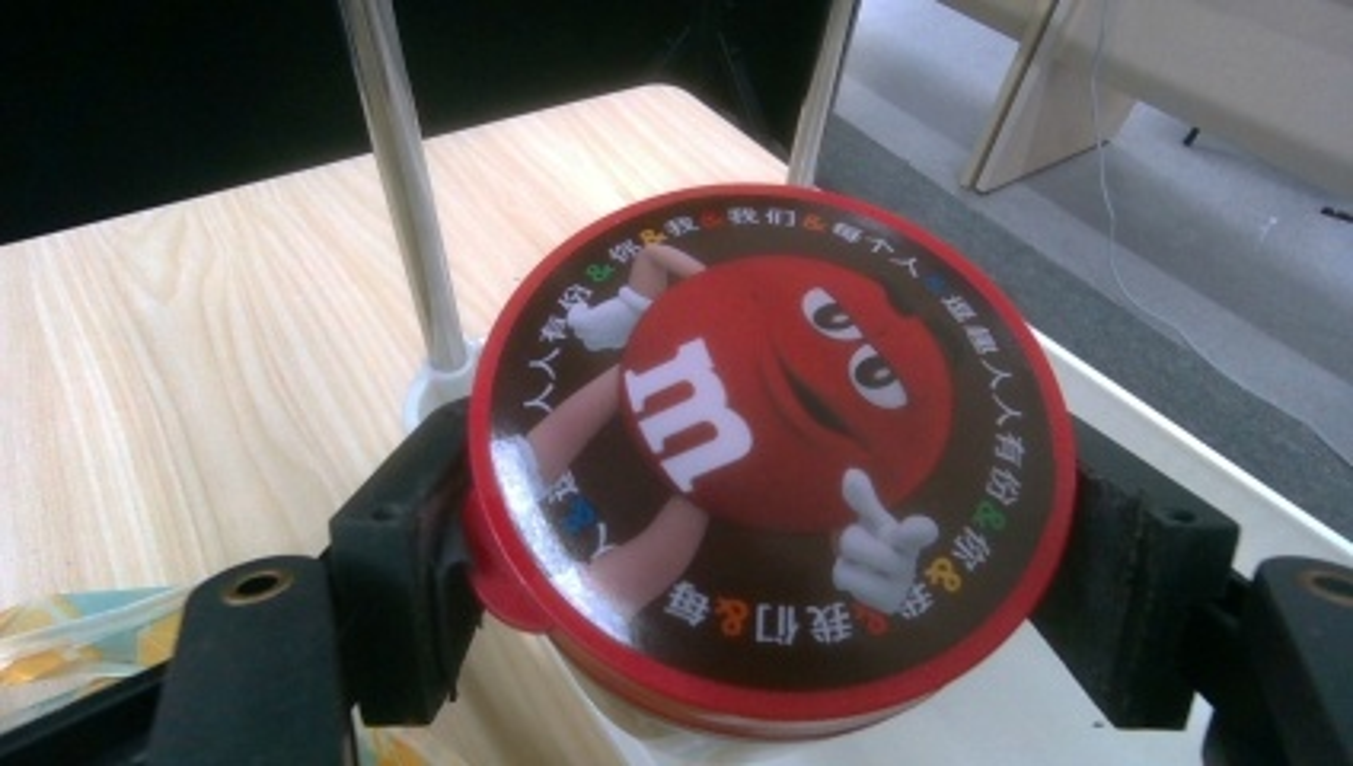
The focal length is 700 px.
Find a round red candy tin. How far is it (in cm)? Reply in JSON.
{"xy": [773, 454], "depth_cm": 7.5}
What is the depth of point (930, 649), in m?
0.066
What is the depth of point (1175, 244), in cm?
156.7
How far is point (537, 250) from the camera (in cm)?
38.4
